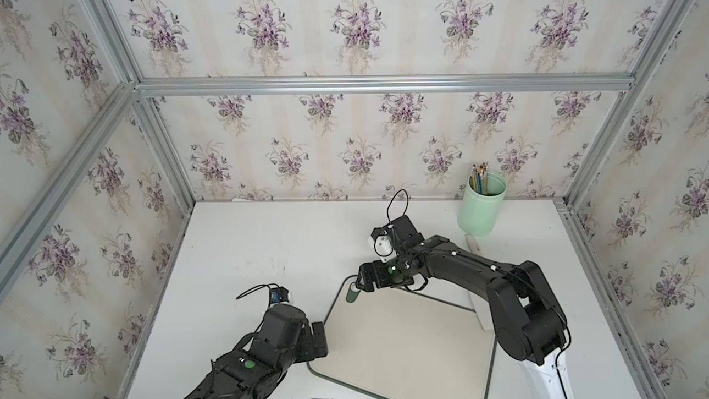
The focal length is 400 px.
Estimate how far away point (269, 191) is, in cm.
124.8
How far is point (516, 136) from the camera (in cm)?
112.2
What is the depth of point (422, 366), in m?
0.892
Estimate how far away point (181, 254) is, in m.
1.110
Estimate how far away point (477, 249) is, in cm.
109.5
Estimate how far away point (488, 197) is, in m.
1.056
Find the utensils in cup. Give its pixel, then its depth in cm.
(479, 174), 105.0 cm
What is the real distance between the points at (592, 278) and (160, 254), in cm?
118.1
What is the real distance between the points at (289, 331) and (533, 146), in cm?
88.1
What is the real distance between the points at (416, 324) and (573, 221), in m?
0.638
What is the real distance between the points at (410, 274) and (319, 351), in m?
0.253
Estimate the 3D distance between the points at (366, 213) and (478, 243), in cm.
34.2
